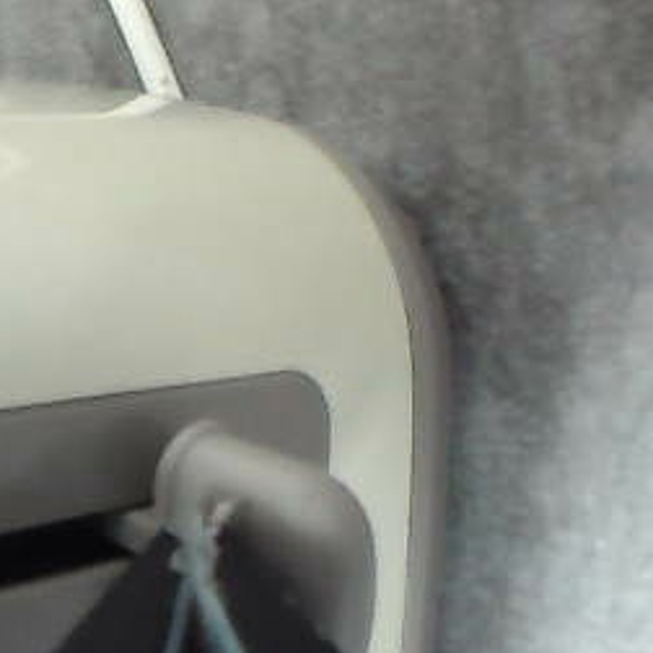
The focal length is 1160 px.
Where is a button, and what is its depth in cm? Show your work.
Position in the image: (263, 498)
Endpoints: (166, 445), (374, 591)
Span in the image = √((374 − 166)² + (591 − 445)²) = 254 px
True span ≈ 3.2 cm
Depth = focal length × true span ÷ span in the image = 1160 × 3.2 ÷ 254 = 14.6 cm
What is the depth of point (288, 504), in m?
0.14
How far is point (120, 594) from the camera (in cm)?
11.0
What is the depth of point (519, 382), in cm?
18.8
